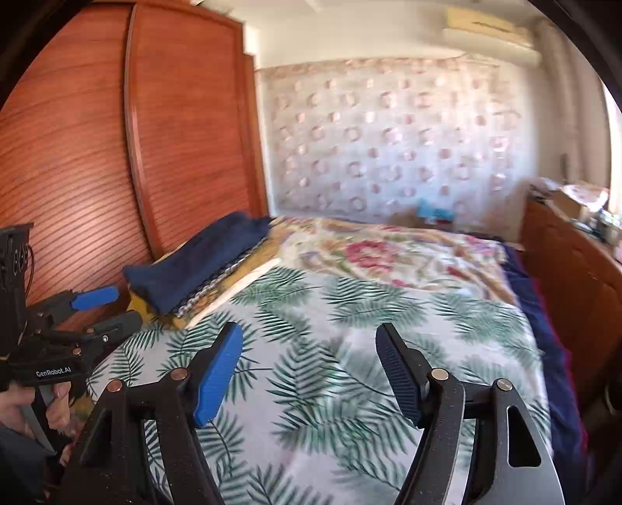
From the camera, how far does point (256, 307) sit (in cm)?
38.0

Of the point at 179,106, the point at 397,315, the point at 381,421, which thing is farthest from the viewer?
the point at 179,106

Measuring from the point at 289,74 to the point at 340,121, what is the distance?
2.223 ft

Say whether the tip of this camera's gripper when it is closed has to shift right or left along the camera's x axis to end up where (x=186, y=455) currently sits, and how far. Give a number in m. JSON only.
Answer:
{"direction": "left", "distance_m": 0.031}

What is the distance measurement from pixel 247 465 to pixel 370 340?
0.213 meters

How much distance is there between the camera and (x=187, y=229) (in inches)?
36.40

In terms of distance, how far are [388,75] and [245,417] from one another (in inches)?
84.73

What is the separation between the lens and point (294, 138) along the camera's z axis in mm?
1947

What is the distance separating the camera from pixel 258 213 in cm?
138.9

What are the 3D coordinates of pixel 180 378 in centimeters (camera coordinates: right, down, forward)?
(-4.4, 3.9, 6.8)

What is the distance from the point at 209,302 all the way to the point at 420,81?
2038mm

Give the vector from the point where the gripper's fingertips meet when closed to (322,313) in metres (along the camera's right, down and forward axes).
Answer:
(0.018, 0.035, 0.227)

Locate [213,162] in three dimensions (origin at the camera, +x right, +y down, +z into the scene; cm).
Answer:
(-45.0, -48.1, 99.0)

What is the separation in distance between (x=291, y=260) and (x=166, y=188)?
0.620 metres

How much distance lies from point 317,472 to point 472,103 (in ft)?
7.143

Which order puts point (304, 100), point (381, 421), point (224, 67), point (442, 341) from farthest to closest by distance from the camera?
point (304, 100)
point (224, 67)
point (442, 341)
point (381, 421)

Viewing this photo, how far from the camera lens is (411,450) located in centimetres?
16.3

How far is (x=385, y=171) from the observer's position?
1.806 meters

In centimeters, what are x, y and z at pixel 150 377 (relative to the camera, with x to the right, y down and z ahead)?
(-21.7, 15.3, 25.1)

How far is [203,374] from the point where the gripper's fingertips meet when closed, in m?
0.069

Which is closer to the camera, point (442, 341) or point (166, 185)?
point (442, 341)

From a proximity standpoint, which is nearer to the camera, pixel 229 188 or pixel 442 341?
pixel 442 341

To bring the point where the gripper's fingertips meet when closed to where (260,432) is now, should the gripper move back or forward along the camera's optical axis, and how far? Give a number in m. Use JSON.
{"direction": "forward", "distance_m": 0.067}

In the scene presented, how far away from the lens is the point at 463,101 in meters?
1.251

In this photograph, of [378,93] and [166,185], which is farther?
[378,93]

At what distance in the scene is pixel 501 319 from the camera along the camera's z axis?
287 millimetres

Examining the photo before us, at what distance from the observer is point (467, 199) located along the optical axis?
160.0 cm
